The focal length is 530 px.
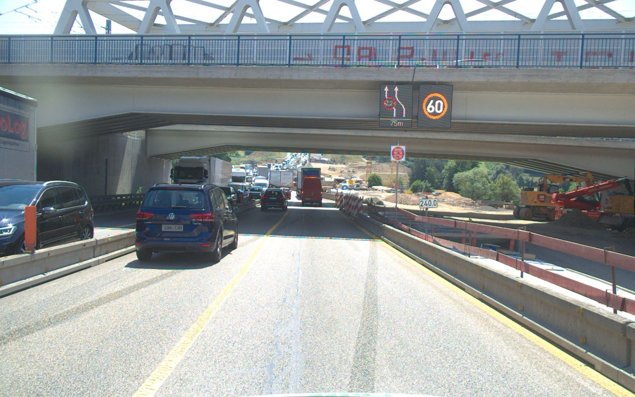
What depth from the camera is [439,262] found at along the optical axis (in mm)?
11167

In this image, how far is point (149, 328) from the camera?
6106 mm

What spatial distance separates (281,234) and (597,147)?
1573 inches

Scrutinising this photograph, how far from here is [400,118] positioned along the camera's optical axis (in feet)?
71.3

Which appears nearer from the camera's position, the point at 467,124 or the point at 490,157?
the point at 467,124

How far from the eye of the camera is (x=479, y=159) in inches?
2301

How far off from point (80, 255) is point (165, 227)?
1.67 m

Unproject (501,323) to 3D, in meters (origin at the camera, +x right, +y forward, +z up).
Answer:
(2.26, 6.75, -1.54)

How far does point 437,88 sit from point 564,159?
33740 millimetres

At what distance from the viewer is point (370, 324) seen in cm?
645

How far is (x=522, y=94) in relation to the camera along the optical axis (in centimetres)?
2224

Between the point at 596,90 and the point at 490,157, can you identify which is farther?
the point at 490,157

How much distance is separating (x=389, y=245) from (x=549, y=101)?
10438 mm

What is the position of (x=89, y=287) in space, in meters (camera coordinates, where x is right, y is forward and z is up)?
(-3.70, 8.49, -1.40)

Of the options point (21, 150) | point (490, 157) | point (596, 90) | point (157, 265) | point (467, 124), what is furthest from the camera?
point (490, 157)

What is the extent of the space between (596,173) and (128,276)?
51246 mm

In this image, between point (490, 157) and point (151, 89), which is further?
point (490, 157)

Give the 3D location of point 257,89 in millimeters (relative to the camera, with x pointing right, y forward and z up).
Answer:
(-2953, 24334, 4597)

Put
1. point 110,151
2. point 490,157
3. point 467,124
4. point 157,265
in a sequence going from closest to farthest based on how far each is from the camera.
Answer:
point 157,265 < point 467,124 < point 110,151 < point 490,157

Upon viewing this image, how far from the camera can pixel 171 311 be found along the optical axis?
6.90 metres

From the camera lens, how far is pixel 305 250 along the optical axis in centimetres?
1444

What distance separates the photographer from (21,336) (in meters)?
5.59

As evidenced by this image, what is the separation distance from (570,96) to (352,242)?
11.6 m
